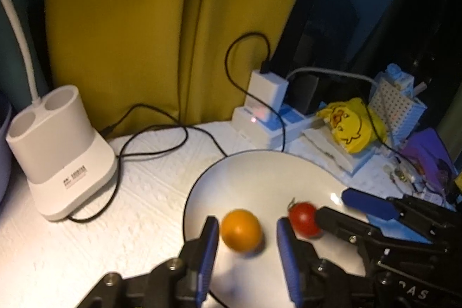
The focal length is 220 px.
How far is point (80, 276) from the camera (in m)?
0.12
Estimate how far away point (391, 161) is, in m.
0.34
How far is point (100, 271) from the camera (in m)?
0.13
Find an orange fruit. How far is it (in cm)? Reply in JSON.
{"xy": [241, 230], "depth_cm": 15.0}
